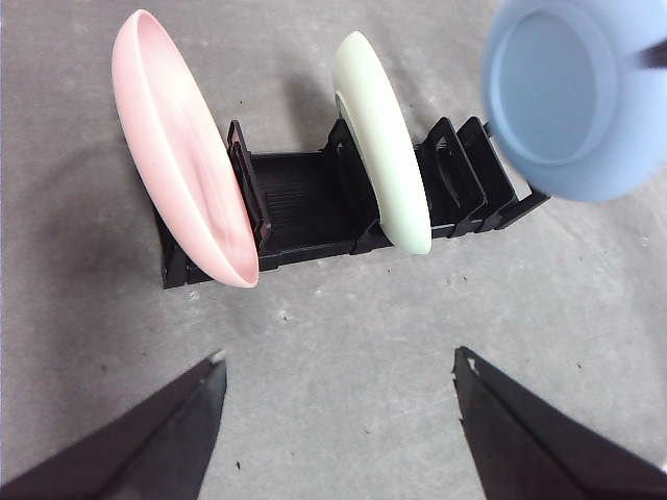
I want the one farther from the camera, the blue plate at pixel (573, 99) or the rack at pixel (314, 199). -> It's the rack.
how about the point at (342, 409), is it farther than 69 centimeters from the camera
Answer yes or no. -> No
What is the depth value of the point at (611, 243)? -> 66.1 centimeters or so.
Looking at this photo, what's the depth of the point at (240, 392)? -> Approximately 38.4 centimeters.
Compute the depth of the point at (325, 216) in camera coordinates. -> Estimated at 48.4 centimeters.
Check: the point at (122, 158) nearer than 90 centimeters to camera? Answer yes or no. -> Yes
